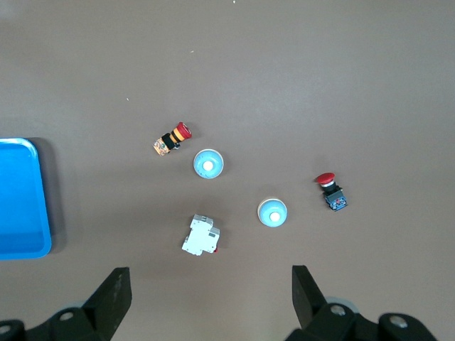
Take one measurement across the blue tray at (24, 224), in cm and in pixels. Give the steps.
Actual size ~ 26.0 cm
Edges: (25, 139), (25, 258)
Size in the image = 258 - 139 = 119 px
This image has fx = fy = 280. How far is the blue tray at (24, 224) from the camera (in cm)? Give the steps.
Depth = focal length * actual size / size in the image = 280 * 26.0 / 119 = 61.2 cm
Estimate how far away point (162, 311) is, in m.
0.652
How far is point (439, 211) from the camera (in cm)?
61.2
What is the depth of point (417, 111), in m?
0.578
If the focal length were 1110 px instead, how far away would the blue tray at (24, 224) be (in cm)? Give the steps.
Depth = focal length * actual size / size in the image = 1110 * 26.0 / 119 = 242.5 cm
